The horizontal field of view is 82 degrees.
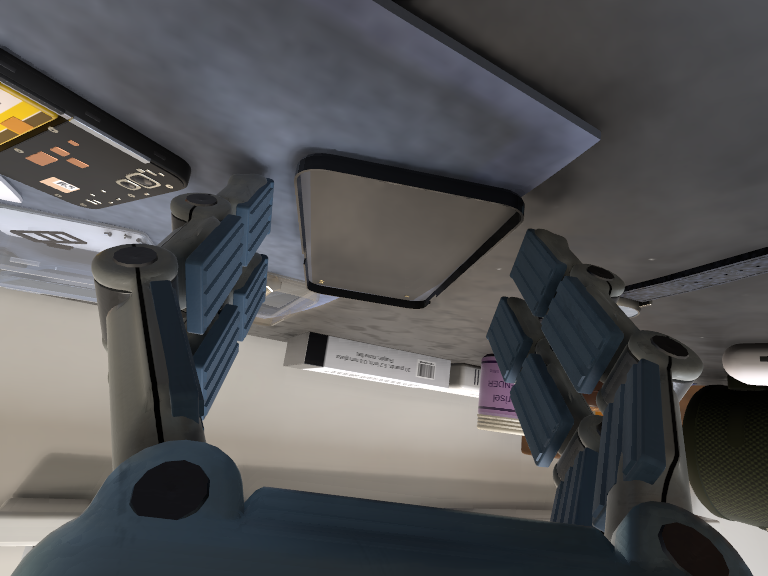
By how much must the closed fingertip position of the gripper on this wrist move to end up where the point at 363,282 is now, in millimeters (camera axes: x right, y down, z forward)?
(-14, -2, 106)

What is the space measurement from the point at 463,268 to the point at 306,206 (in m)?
0.076

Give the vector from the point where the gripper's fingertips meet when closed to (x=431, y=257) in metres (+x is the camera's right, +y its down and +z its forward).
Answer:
(0.019, -0.012, 0.051)

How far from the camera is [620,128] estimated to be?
108mm

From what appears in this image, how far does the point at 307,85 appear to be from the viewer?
103mm

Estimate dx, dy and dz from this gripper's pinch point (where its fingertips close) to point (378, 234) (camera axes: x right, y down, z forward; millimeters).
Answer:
(-5, -21, 33)

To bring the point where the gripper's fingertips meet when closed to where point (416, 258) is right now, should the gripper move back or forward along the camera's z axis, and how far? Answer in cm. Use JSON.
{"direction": "forward", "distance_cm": 5.5}

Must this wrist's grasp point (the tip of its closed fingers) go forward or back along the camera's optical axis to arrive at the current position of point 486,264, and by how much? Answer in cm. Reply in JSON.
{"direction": "forward", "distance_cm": 6.3}

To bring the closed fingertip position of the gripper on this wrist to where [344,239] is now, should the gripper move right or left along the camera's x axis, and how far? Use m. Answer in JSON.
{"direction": "left", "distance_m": 0.020}

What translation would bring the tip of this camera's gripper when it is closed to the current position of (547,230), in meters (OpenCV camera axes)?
(0.053, -0.018, 0.003)

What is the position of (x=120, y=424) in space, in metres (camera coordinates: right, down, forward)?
(-0.037, 0.019, 0.062)

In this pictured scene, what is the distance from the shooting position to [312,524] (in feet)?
0.164

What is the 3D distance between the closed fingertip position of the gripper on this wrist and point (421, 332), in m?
0.263

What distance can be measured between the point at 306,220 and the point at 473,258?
0.071 metres

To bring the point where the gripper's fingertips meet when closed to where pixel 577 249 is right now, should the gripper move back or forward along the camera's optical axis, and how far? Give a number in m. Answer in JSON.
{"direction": "forward", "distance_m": 0.032}

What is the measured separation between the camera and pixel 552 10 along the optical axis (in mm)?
80

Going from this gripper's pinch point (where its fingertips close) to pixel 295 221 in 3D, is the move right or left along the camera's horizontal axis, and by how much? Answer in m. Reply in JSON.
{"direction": "left", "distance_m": 0.039}

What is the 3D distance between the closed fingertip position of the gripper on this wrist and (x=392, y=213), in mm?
29

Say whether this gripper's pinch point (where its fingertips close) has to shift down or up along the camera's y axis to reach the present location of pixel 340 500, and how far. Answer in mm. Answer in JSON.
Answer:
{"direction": "down", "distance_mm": 28}

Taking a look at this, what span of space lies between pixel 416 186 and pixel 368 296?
15.2 cm
